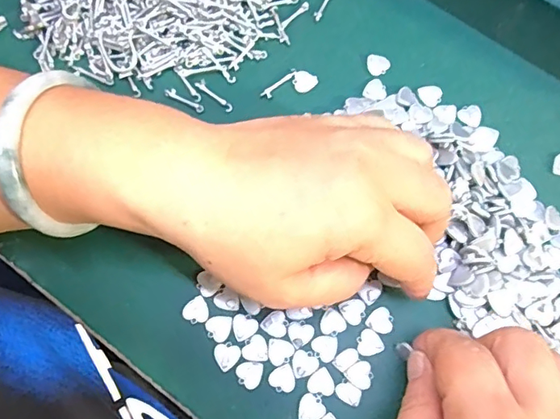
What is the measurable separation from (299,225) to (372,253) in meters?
0.030

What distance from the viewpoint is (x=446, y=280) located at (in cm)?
24.1

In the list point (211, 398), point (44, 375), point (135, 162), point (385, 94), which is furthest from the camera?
point (385, 94)

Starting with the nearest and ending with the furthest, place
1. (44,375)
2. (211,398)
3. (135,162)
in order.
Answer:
(44,375) < (135,162) < (211,398)

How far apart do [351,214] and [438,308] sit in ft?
0.311

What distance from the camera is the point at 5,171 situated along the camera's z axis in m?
0.184

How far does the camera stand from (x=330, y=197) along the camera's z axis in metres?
0.174

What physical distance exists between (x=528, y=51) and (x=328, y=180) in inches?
7.00

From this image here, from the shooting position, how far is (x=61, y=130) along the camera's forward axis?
0.187 metres

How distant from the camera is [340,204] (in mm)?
173

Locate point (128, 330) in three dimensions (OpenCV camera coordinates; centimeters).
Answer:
(-7.2, 5.8, 24.1)

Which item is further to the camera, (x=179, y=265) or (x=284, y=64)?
(x=284, y=64)

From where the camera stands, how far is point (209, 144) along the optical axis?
0.616 ft

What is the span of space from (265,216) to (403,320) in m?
0.101

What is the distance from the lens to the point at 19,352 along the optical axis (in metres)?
0.158

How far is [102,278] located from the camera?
0.247 meters

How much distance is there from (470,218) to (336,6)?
0.142 metres

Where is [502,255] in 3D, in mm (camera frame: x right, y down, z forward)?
(105, 21, 237)

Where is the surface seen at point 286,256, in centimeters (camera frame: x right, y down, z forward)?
(0.2, 1.7, 17.8)

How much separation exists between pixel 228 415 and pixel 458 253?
130mm

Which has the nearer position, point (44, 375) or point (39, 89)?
point (44, 375)

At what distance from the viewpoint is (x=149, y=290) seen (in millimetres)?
244

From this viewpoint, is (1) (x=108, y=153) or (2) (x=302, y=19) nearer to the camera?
(1) (x=108, y=153)
